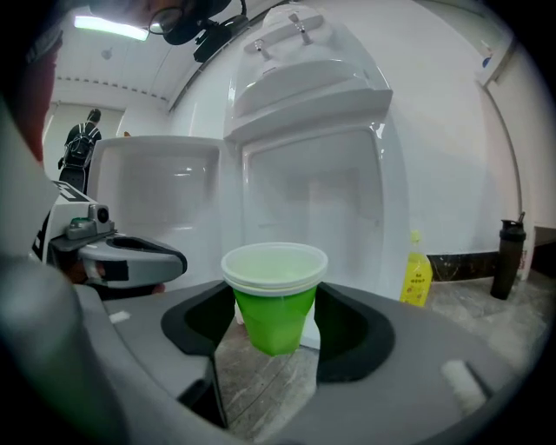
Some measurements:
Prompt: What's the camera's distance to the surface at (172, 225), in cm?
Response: approx. 21.5cm

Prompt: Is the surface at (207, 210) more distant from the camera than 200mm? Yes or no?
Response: yes

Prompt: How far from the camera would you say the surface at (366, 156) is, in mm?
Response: approx. 189mm

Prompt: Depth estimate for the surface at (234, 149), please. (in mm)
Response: approx. 238mm

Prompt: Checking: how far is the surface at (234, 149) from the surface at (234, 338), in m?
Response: approx. 0.369m

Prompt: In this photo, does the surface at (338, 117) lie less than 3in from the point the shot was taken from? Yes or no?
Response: no

